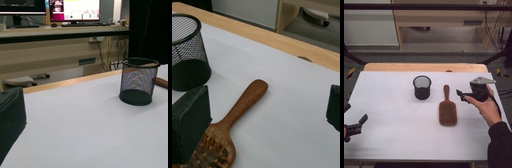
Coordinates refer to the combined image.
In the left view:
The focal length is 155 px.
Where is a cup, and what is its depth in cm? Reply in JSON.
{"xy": [139, 81], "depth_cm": 34.7}
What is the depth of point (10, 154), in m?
0.235
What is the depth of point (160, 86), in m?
0.476
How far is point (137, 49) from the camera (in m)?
1.552
